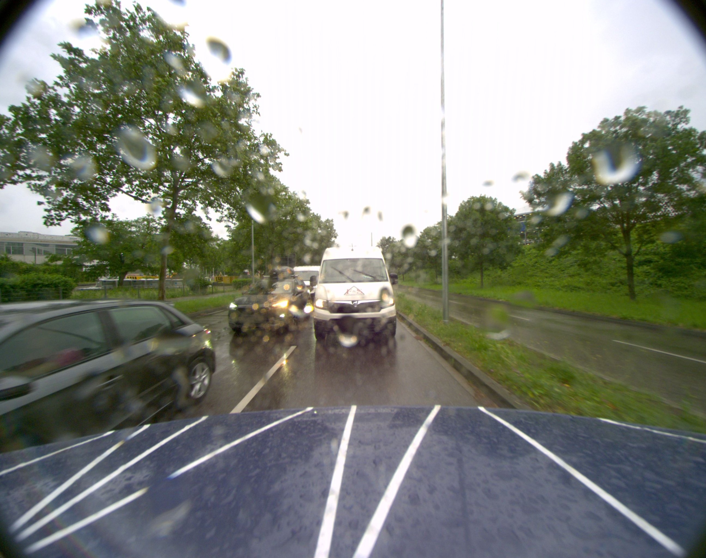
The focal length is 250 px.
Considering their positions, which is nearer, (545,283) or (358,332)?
(358,332)

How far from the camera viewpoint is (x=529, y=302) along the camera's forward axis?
47.5 feet

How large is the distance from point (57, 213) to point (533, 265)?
3788cm

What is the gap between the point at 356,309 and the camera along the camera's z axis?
17.7 ft

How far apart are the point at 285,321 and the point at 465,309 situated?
32.9ft

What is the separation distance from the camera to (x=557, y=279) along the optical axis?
22.1 metres

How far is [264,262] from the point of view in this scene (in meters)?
49.1

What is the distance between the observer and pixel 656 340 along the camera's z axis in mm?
8182

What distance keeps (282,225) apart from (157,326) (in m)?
22.9

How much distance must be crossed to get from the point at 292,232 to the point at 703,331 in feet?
84.3

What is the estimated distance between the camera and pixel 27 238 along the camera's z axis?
52.2 meters

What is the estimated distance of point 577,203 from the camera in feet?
40.3

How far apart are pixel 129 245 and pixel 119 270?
2.68 metres

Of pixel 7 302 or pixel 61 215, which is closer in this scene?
pixel 61 215

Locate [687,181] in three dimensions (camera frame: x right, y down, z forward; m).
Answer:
(13.65, -4.10, 10.15)

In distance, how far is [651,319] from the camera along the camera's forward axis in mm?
8631

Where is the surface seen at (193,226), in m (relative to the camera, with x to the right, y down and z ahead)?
(-9.23, -3.16, 14.22)

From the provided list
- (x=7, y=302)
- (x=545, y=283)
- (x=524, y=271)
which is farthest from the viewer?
(x=524, y=271)

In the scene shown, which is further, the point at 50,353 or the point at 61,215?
the point at 61,215

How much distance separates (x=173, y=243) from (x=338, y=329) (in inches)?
651

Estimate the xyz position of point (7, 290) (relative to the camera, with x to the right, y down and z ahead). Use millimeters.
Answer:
(-18157, 449, 12962)

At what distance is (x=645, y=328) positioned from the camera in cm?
823

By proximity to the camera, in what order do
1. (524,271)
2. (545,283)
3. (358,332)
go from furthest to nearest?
(524,271)
(545,283)
(358,332)
